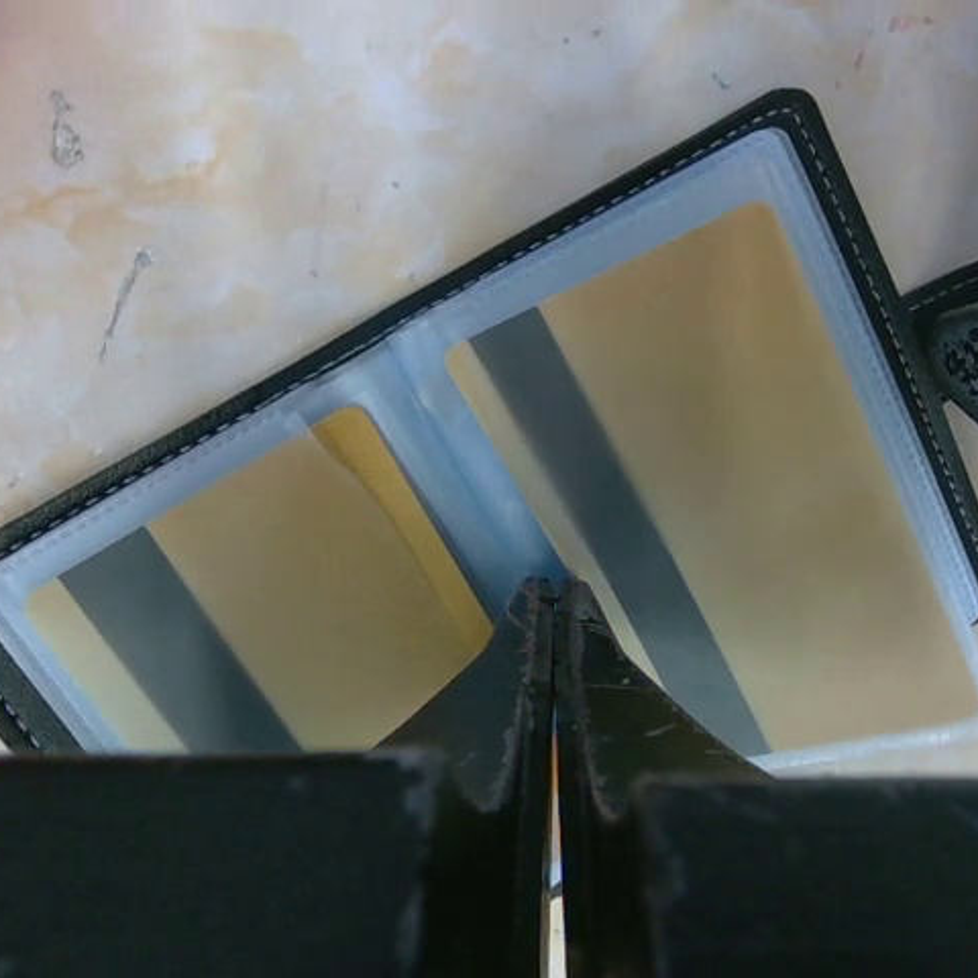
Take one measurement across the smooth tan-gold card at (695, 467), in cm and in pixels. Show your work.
Actual size ≈ 9.6 cm
Endpoints: (604, 274), (824, 742)
Size in the image = sqrt((824 - 604)^2 + (742 - 274)^2) = 517 px
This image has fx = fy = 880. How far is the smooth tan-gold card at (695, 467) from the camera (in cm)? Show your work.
Depth = focal length * actual size / size in the image = 880 * 9.6 / 517 = 16.3 cm
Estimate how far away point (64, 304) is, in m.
0.13
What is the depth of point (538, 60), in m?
0.14
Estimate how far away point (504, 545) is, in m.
0.15
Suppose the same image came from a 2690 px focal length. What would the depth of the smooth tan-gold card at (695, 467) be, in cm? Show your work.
Depth = focal length * actual size / size in the image = 2690 * 9.6 / 517 = 49.9 cm
